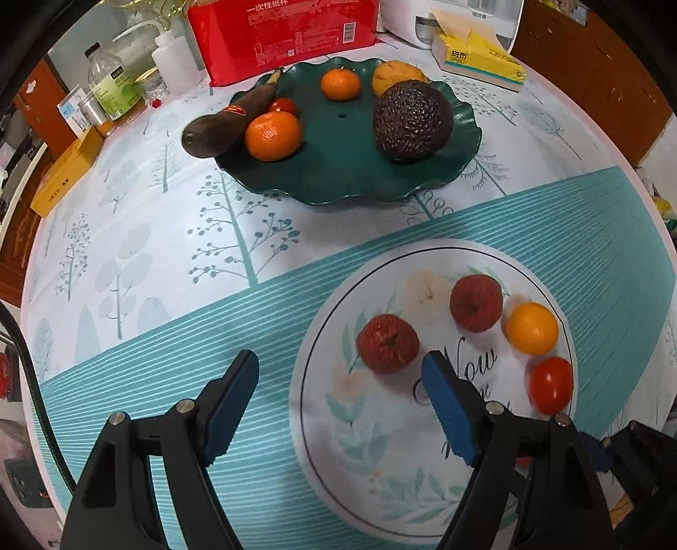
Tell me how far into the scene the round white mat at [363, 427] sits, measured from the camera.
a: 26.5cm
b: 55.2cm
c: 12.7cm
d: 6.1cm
c
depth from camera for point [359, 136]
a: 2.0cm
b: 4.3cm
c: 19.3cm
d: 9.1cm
c
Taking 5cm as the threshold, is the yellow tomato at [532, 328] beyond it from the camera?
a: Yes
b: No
a
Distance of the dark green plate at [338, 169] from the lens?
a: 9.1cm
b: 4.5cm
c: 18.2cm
c
